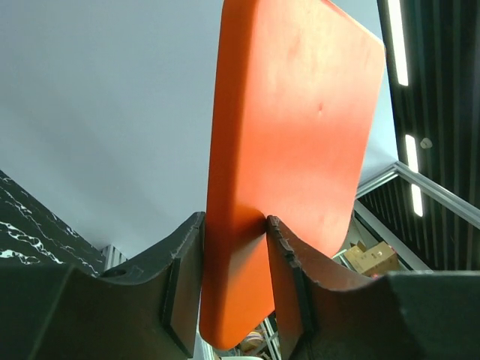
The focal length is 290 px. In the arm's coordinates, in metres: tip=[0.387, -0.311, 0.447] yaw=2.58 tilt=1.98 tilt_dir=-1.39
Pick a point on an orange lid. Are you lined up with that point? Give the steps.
Orange lid: at (301, 67)
Spot straight below the gripper: (237, 220)
Error right in the image ≈ -0.048 m (measured in the arm's xy plane; from this camera angle, the point appears right of the landing spot)
Error up in the image ≈ -0.005 m (measured in the arm's xy plane; from this camera angle, the point appears above the landing spot)
Image right, in the arm's axes = (cos(yaw), sin(yaw)) = (cos(2.58), sin(2.58)) = (-0.846, 0.533)
Image up, in the arm's axes = (-sin(yaw), cos(yaw)) = (-0.533, -0.846)
Move = error right × image right + error up × image up = -0.048 × (-0.846, 0.533) + (-0.005) × (-0.533, -0.846) = (0.043, -0.021) m
New position = tip + move = (0.387, -0.311) + (0.043, -0.021) = (0.430, -0.332) m
Distance to move = √(0.043² + (-0.021)²) = 0.048 m
Lined up (within 0.02 m)? 0.048 ≥ 0.02, so no
